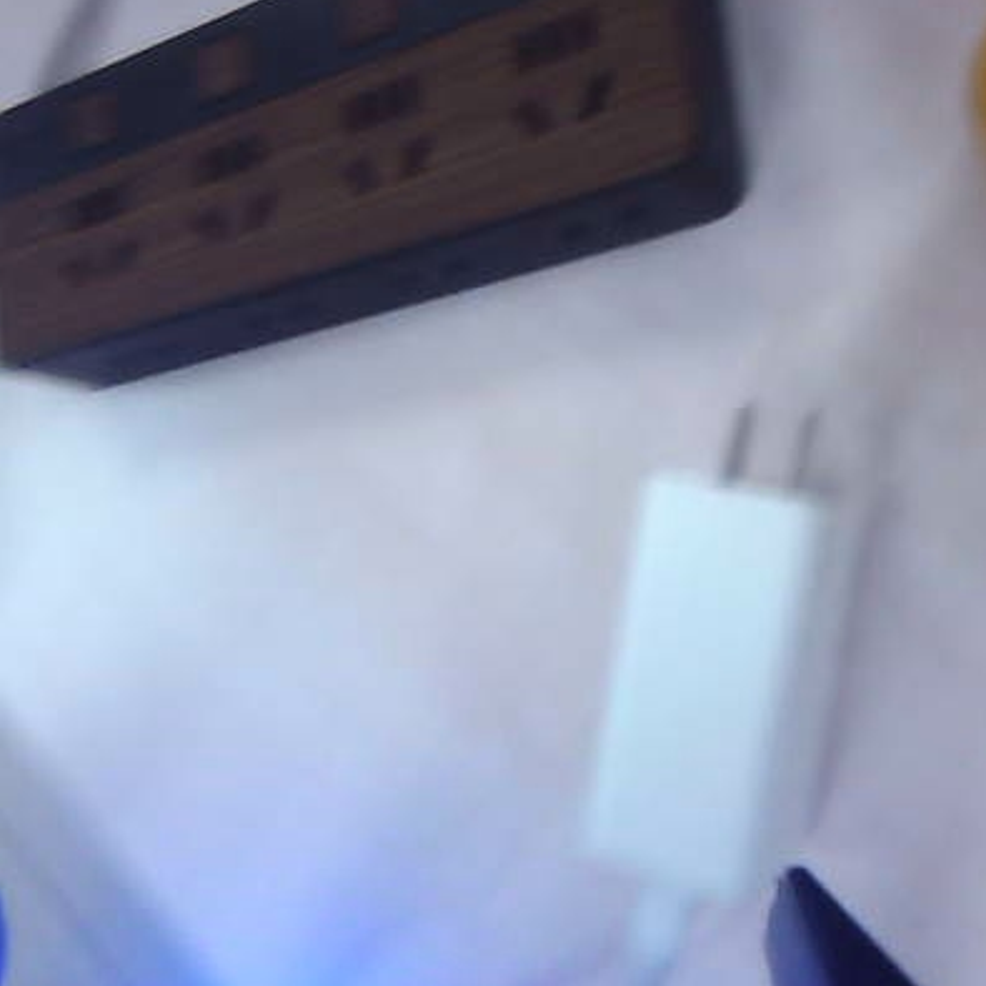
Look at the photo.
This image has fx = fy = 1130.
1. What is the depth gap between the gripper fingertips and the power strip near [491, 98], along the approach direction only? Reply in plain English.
Moving straight along its axis, the tool tip reaches the level of the power strip after 0.175 metres.
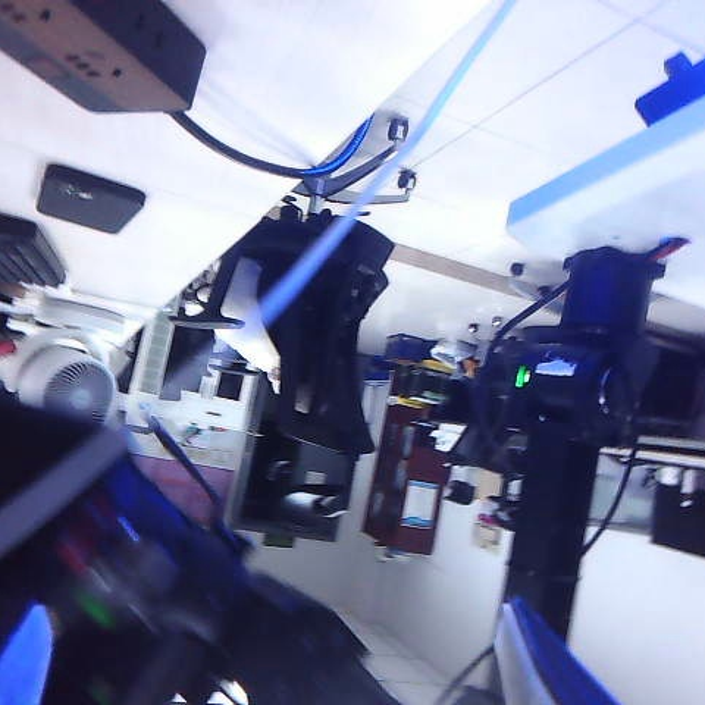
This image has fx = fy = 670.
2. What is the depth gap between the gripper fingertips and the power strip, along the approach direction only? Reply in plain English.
Moving straight along its axis, the tool tip reaches the level of the power strip after 0.252 metres.
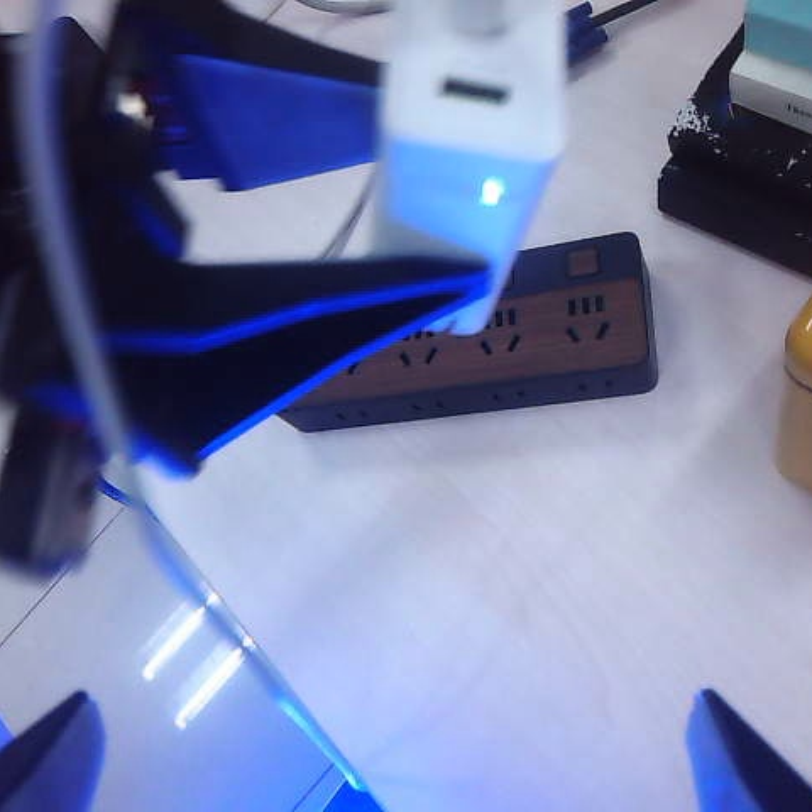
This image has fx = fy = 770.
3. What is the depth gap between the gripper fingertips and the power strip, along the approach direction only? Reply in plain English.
Moving straight along its axis, the tool tip reaches the level of the power strip after 0.258 metres.
